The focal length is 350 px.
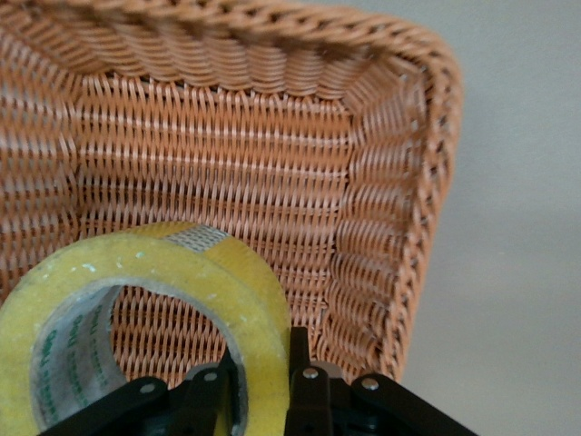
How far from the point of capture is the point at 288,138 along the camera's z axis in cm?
22.0

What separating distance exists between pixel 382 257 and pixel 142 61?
0.172 metres

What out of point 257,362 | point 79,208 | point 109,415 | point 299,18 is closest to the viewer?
point 109,415

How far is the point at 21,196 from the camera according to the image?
0.644ft

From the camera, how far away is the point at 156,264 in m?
0.117

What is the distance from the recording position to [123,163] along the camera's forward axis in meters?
0.221

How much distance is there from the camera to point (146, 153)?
217mm

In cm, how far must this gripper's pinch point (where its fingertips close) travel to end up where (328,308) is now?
8.0

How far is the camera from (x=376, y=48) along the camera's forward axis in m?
0.163

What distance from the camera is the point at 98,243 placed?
11.5 cm

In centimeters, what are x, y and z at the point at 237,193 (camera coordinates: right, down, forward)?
(-3.6, -1.6, 22.7)

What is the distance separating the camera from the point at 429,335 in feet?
0.847

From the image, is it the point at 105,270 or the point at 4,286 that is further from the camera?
the point at 4,286

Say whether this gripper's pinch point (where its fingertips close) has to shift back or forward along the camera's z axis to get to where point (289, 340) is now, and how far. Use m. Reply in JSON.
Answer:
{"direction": "back", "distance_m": 0.027}

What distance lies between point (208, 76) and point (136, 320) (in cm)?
17.0

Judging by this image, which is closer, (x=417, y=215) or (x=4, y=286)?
(x=417, y=215)

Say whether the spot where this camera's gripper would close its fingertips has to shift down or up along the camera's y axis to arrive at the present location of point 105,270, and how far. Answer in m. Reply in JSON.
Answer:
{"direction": "up", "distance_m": 0.043}

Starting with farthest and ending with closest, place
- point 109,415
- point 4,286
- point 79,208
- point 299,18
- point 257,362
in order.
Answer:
point 79,208 > point 4,286 > point 299,18 > point 257,362 > point 109,415

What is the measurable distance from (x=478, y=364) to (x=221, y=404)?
0.240m

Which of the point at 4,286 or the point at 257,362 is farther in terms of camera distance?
the point at 4,286

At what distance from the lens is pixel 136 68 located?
0.200 meters

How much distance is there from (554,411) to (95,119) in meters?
0.398

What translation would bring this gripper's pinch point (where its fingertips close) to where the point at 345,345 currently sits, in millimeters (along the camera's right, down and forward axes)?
(44, 19, 56)

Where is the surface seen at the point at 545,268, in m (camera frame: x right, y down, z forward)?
(0.183, 0.036, 0.253)

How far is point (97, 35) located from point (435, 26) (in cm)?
19.3

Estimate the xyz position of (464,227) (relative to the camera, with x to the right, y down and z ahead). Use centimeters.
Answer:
(11.9, 0.6, 24.2)

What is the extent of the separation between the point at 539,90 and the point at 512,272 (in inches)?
4.93
